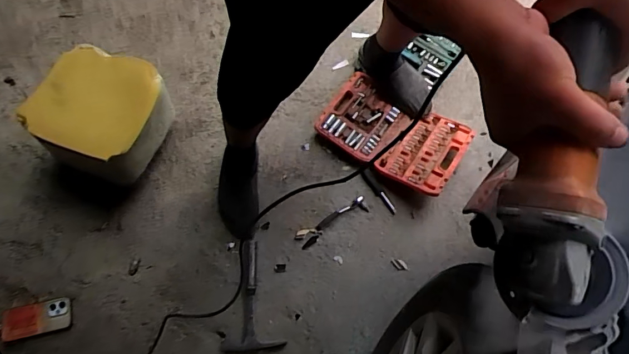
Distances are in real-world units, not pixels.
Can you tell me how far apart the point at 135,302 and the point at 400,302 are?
656 mm

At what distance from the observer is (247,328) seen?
1029 mm

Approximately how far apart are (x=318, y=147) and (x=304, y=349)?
54.5 cm

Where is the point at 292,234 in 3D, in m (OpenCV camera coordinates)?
(-0.057, 0.151, 1.131)

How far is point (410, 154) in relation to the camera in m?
1.180

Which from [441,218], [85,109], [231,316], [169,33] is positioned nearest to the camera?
[85,109]

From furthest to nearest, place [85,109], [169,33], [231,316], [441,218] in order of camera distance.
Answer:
[169,33]
[441,218]
[231,316]
[85,109]

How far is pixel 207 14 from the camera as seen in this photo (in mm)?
1375

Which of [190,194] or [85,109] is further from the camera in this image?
[190,194]

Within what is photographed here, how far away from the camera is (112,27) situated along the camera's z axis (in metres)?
1.318

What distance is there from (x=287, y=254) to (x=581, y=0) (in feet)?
2.931

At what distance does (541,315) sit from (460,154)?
0.799m

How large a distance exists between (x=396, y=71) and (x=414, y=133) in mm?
182

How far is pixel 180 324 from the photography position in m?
1.034

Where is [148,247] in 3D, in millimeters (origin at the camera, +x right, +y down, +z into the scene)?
(-421, 178, 1079)

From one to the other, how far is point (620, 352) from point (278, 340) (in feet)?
2.653

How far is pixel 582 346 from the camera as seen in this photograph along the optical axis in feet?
1.198

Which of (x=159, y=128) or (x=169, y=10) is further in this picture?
(x=169, y=10)

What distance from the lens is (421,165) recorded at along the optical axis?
1.158 m

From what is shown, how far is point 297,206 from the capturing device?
1.148m

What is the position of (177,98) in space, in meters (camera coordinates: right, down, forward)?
(-0.399, -0.229, 1.236)

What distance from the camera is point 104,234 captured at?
1.085m
